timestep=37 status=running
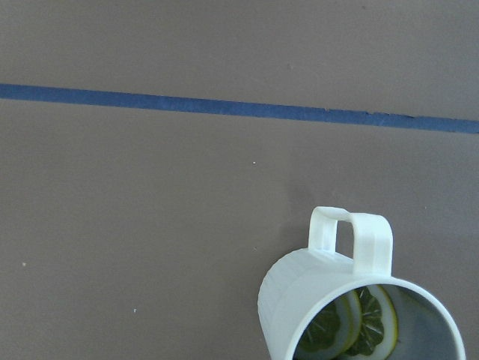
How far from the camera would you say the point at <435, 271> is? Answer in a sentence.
The range from the camera to the point at <435, 271> is 253 mm.
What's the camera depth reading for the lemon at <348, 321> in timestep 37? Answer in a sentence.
The estimated depth of the lemon at <348, 321> in timestep 37 from the camera is 205 mm.
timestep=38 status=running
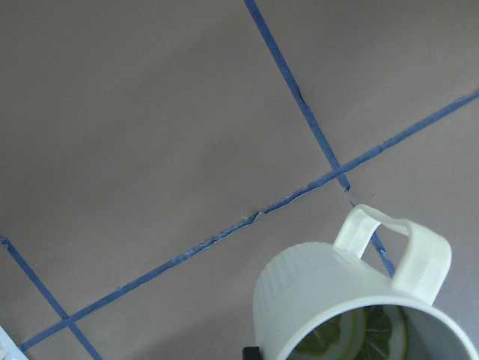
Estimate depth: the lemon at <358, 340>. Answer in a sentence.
The lemon at <358, 340> sits 152 mm from the camera.
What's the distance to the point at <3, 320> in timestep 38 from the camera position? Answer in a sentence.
The distance between the lens and the point at <3, 320> in timestep 38 is 447 mm.
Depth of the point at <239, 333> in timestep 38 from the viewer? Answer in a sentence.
The distance between the lens and the point at <239, 333> in timestep 38 is 459 mm.
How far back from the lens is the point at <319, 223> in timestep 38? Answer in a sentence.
Relative to the camera, the point at <319, 223> in timestep 38 sits at a depth of 430 mm.
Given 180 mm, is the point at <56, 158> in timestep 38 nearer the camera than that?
No
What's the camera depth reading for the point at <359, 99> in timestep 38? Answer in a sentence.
The distance between the lens and the point at <359, 99> in timestep 38 is 399 mm.
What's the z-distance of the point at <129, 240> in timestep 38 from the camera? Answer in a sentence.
Along the camera's viewing axis, the point at <129, 240> in timestep 38 is 428 mm out.
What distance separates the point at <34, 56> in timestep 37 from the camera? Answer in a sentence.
Looking through the camera, the point at <34, 56> in timestep 37 is about 229 mm away.
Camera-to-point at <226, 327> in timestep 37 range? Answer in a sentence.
In camera coordinates, the point at <226, 327> in timestep 37 has a depth of 237 mm.
